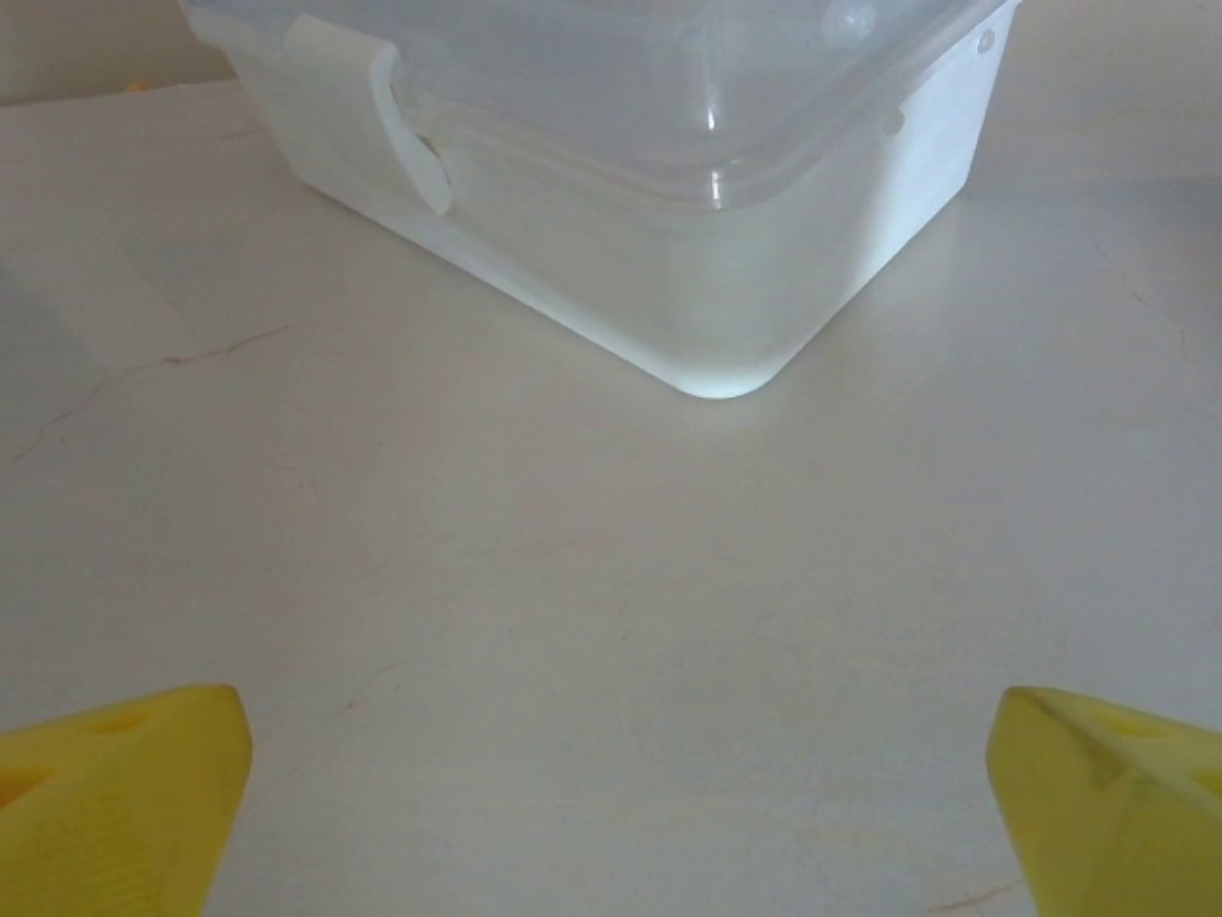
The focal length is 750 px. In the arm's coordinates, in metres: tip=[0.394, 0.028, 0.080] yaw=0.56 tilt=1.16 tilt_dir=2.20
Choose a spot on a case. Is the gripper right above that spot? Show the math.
Case: pixel (669, 277)
Spot straight below the gripper: (667, 845)
Gap right in the image ≈ 0.009 m
Gap up in the image ≈ 0.112 m
Image right, in the arm's axes = (cos(yaw), sin(yaw)) = (cos(0.56), sin(0.56)) = (0.847, 0.531)
Image up, in the arm's axes = (-sin(yaw), cos(yaw)) = (-0.531, 0.847)
Move = gap right × image right + gap up × image up = 0.009 × (0.847, 0.531) + 0.112 × (-0.531, 0.847) = (-0.052, 0.100) m
New position = tip + move = (0.394, 0.028) + (-0.052, 0.100) = (0.342, 0.128) m
Distance to move = √((-0.052)² + 0.100²) = 0.113 m
Lined up (within 0.02 m)? 0.113 ≥ 0.02, so no
